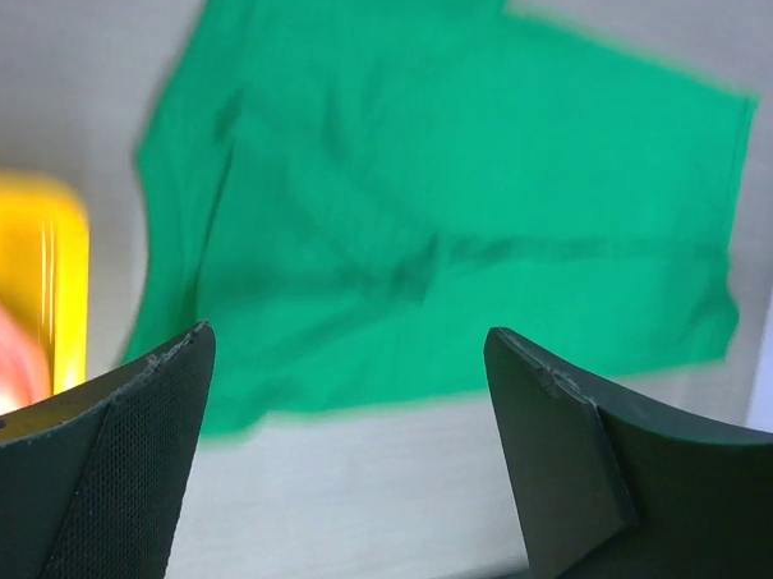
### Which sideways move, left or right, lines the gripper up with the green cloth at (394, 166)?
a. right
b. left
a

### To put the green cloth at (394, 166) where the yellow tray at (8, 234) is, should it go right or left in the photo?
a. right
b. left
b

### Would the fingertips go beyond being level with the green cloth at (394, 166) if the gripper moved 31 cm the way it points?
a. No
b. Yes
b

